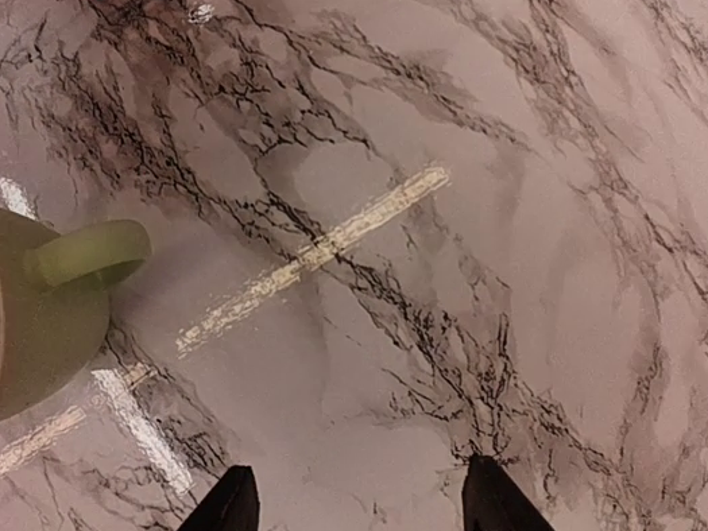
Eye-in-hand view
Tell me how far into the scene the spot at x=95, y=115 sits, measured from the camera.
=> 206 millimetres.
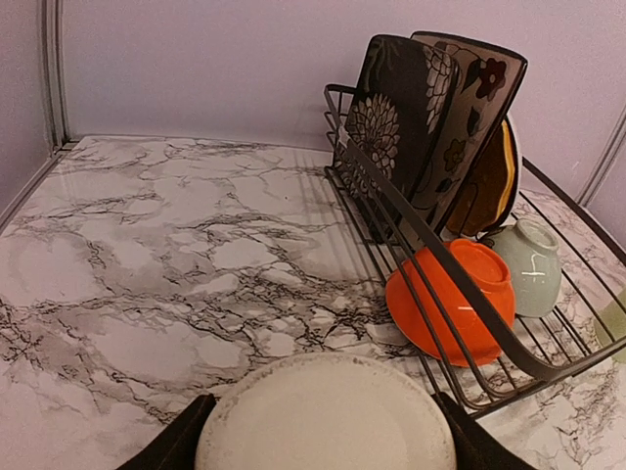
Tell me how far into the scene the spot at x=539, y=25 sits, measured from the camera.
=> 419 millimetres.
